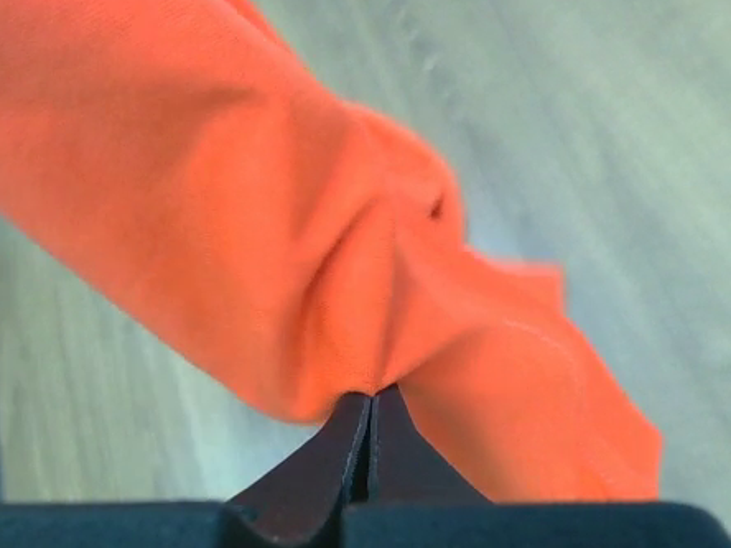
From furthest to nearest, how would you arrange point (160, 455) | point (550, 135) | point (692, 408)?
point (550, 135)
point (160, 455)
point (692, 408)

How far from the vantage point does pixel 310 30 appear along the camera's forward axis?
55.4 cm

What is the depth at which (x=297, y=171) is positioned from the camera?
5.67 inches

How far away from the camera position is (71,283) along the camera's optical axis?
497mm

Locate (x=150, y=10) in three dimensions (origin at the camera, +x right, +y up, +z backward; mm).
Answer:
(-42, 52, -133)

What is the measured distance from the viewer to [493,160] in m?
0.458

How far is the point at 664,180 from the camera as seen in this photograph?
1.381ft

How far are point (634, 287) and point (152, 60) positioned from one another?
13.28 inches

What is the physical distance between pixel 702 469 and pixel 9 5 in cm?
36.5

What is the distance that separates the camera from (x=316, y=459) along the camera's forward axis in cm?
9.5

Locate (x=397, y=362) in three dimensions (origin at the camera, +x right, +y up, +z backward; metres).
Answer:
(0.007, -0.019, -0.140)

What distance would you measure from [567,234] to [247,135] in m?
0.319

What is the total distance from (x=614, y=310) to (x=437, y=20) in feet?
0.915

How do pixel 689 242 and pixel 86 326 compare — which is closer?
pixel 689 242

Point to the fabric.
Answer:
(280, 239)

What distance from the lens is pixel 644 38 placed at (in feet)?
1.554

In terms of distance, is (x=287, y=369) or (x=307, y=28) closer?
(x=287, y=369)

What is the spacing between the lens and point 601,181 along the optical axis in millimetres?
431
